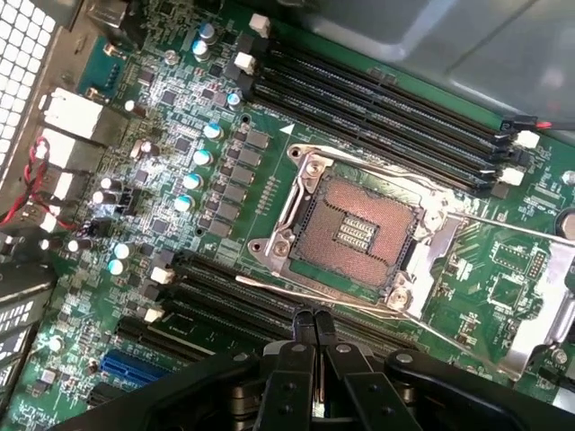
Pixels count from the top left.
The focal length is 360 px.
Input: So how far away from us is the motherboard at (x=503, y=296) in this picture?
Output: Around 19.7 centimeters
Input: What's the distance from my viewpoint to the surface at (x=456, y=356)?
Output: Around 19.8 centimeters
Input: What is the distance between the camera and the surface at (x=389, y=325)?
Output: Around 19.7 centimeters
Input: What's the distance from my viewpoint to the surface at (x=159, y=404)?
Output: Around 7.8 centimeters
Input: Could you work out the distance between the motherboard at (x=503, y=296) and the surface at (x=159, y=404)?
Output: Around 19.2 centimeters
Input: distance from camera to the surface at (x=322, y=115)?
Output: Around 19.1 centimeters
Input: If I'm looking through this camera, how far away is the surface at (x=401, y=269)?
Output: Around 19.3 centimeters
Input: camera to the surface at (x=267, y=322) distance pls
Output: Around 19.4 centimeters
